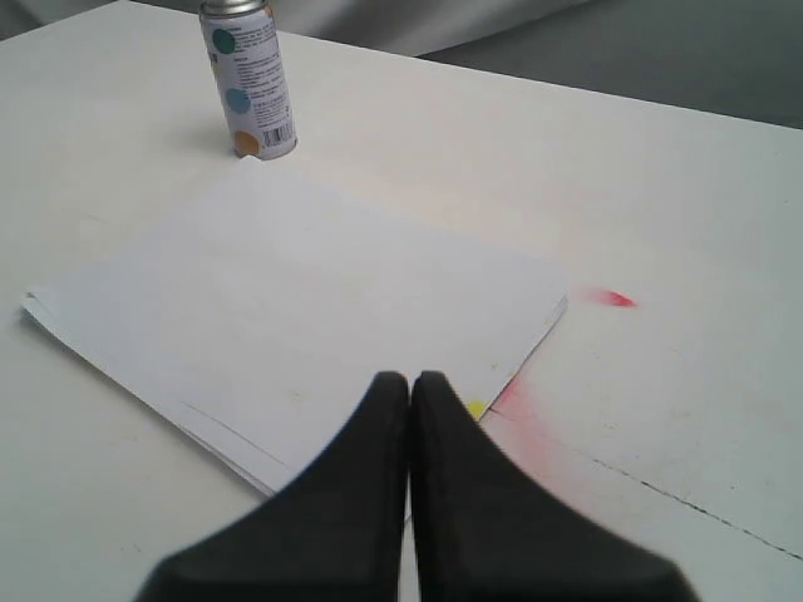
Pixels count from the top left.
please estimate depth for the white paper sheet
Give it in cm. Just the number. 40.5
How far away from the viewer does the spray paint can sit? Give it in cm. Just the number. 50.5
